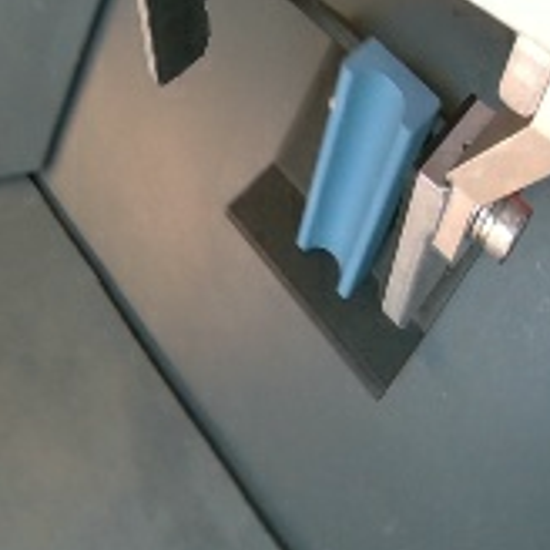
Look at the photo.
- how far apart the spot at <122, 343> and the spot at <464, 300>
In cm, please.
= 24.2
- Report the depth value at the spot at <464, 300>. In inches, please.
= 11.3
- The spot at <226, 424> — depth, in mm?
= 371
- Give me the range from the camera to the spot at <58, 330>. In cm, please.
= 39.0
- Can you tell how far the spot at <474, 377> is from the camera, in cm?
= 28.9
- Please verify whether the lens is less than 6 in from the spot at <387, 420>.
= No.
